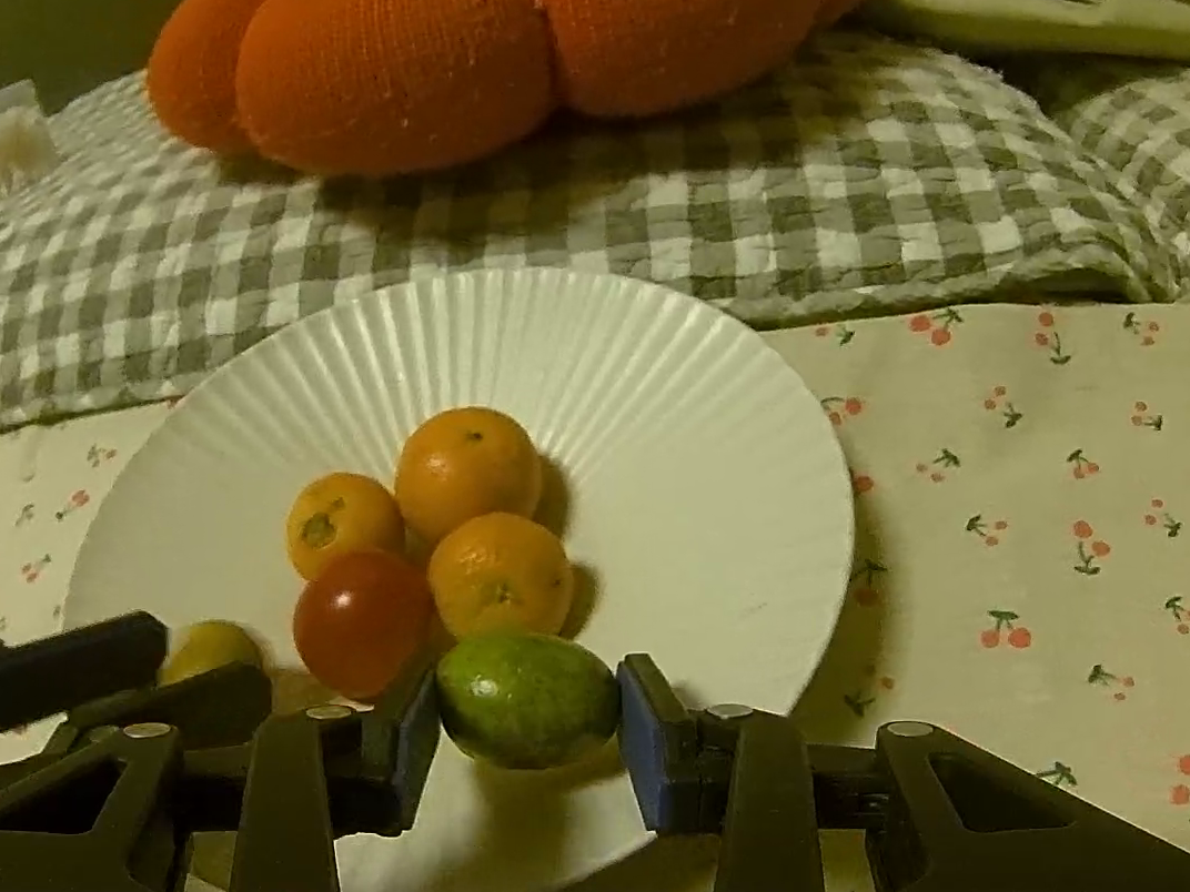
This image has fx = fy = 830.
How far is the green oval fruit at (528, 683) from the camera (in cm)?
13.4
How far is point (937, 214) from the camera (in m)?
0.263
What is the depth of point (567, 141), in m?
0.320
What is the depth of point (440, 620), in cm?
20.1
